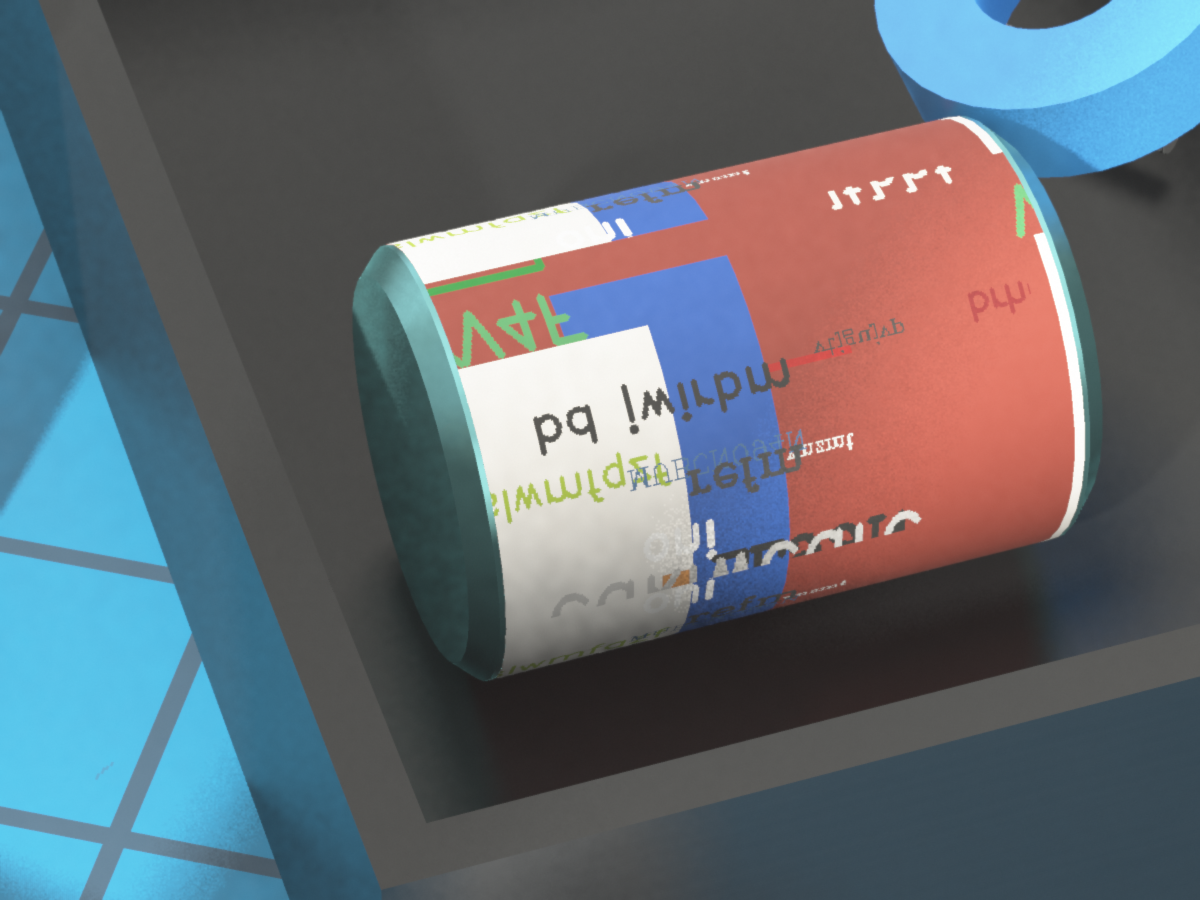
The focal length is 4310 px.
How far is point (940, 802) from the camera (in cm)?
63.5
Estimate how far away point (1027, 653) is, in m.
0.734
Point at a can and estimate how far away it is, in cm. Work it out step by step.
Location: (726, 393)
Endpoints: (375, 476), (1089, 315)
Apparent size = √((1089 - 375)² + (476 - 315)²) = 732 px
True size ≈ 12.6 cm
Distance = focal length · true size / apparent size = 4310 · 12.6 / 732 = 74.2 cm
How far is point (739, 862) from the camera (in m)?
0.629
